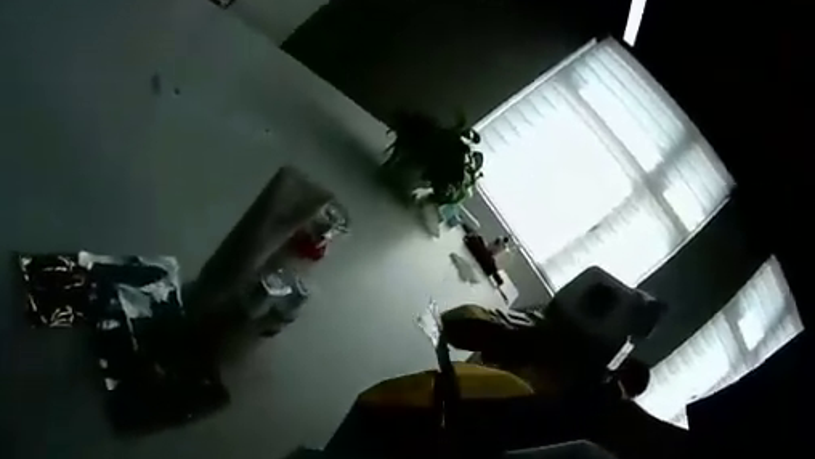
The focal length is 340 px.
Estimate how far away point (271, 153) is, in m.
0.586
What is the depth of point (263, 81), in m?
0.745
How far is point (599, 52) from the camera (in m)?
2.481
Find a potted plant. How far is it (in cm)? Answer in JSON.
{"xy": [433, 166], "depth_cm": 110.6}
